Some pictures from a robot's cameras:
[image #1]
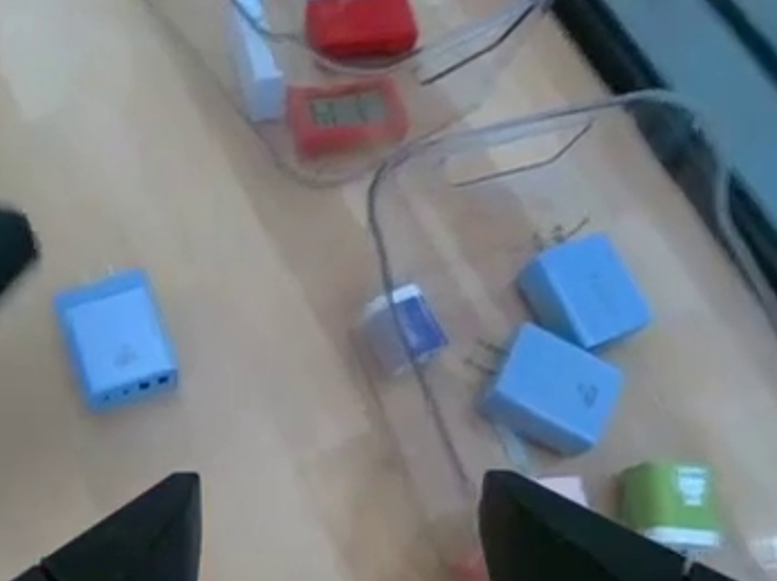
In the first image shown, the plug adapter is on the left.
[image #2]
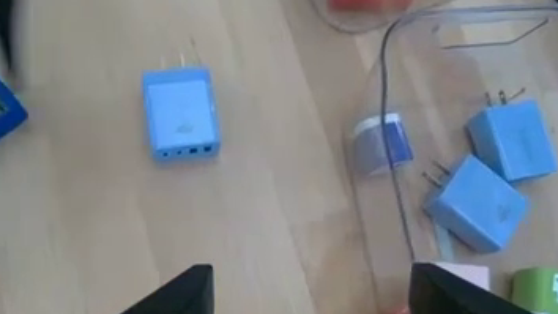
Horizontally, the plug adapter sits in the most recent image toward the left.
